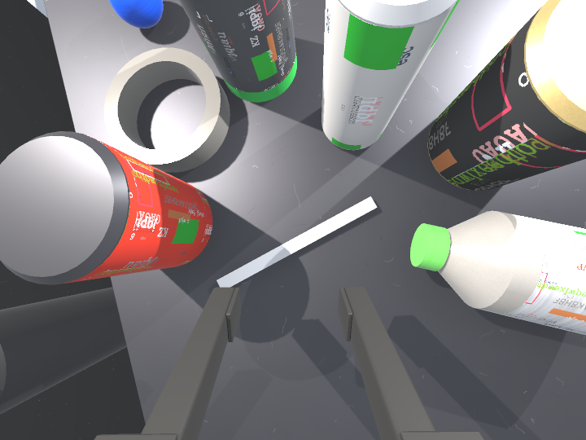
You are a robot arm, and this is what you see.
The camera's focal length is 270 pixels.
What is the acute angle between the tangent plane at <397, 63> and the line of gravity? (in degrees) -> 0°
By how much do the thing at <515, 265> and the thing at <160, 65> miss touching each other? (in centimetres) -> 17.2 centimeters
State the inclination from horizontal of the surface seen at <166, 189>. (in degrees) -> 90°
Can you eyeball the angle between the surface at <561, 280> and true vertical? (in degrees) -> 80°
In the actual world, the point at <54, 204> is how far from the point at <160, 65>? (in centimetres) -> 16.2 centimeters
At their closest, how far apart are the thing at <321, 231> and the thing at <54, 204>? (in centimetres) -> 2.6 centimeters
